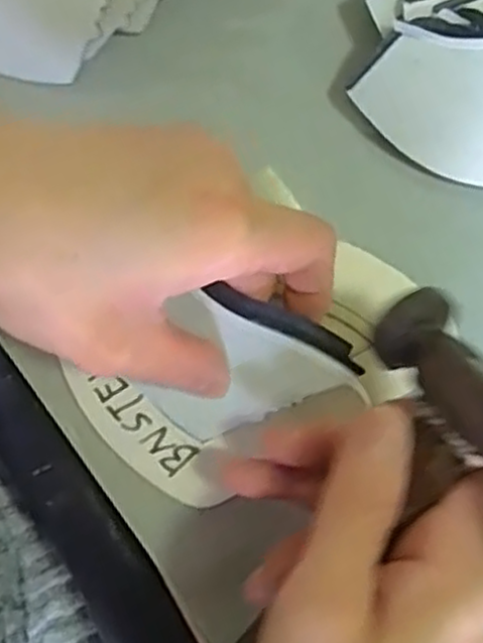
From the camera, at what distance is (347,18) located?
0.279 m

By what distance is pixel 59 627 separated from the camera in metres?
0.385

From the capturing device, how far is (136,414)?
281 millimetres

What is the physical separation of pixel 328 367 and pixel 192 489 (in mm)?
69

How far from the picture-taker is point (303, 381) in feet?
0.844

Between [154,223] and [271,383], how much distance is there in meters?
0.085

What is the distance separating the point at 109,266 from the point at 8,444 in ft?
0.493

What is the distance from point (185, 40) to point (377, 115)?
8.7cm

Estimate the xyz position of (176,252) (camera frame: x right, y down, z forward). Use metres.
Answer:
(-0.017, -0.020, 0.204)

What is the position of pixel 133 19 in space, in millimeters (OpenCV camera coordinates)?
(-42, -118, 279)

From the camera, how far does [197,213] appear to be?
0.662ft

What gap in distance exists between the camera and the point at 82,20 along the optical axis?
274mm

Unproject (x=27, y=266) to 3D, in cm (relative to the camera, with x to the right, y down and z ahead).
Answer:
(-5.5, -1.6, 20.4)

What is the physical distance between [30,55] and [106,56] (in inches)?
1.08

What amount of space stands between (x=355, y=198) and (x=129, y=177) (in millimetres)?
107

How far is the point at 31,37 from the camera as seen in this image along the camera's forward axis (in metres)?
0.282

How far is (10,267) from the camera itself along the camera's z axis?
205 mm

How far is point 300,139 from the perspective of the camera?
0.284m
